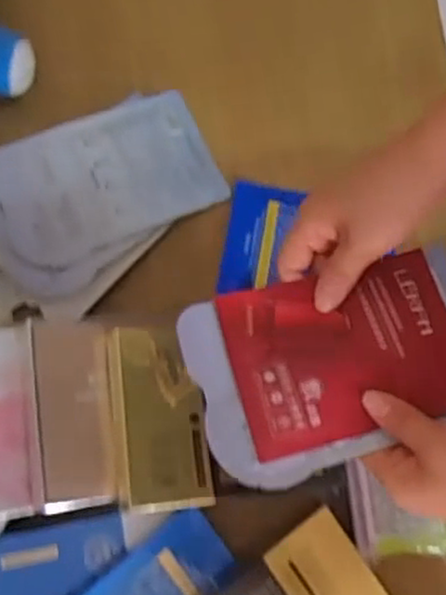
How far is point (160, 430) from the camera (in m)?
0.51
